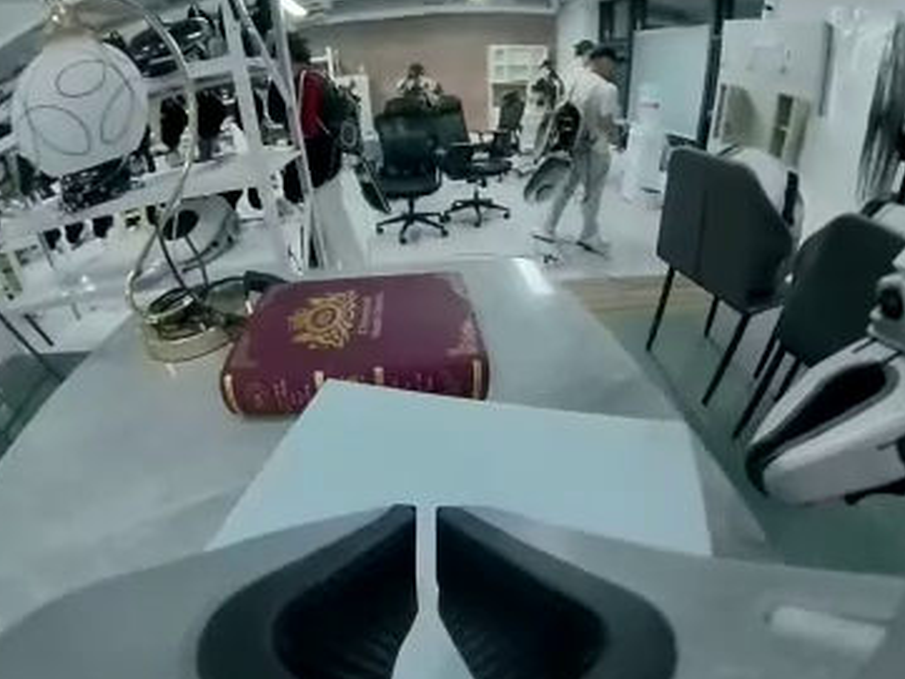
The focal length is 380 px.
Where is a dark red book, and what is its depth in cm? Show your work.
Pixel: (354, 344)
Edge pixels: (229, 354), (481, 332)
Span in pixels = √((481 - 229)² + (354 - 332)²) = 253 px
Real span ≈ 22.3 cm
Depth = focal length · real span / span in pixels = 380 · 22.3 / 253 = 33.5 cm
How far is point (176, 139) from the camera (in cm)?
168.5
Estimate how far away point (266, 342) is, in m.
0.326
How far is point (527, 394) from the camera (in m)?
0.324
